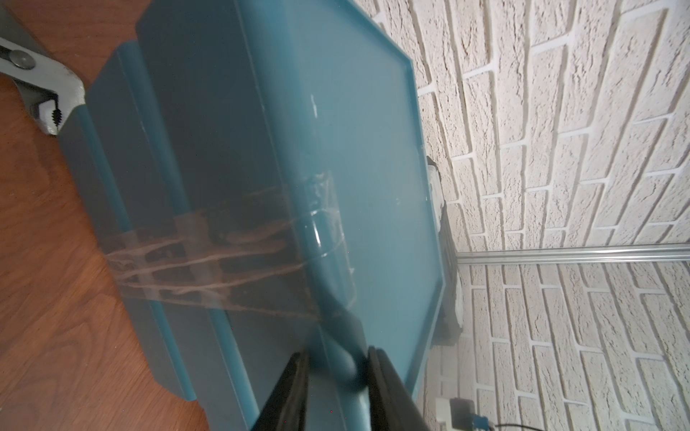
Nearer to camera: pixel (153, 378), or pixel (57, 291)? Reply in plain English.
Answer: Closer: pixel (57, 291)
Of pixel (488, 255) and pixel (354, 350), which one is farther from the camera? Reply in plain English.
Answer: Pixel (488, 255) sits farther back.
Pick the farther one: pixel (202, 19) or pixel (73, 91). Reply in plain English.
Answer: Pixel (73, 91) is more distant.
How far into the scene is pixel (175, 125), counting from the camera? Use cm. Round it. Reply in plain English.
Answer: It's about 10 centimetres away.
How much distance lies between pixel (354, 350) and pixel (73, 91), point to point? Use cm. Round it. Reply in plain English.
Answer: About 27 centimetres, straight-line.
